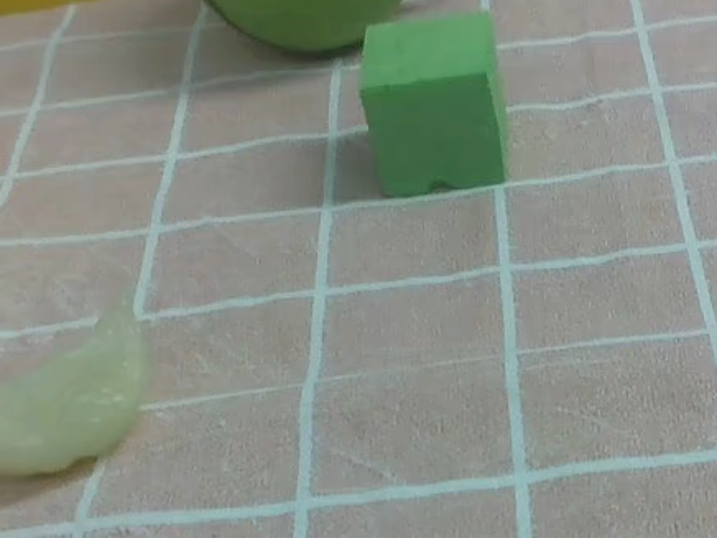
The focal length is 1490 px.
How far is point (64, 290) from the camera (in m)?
0.396
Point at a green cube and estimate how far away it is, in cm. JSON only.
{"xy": [430, 56], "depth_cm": 39.6}
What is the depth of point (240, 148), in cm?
43.8
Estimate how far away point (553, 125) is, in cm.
42.8
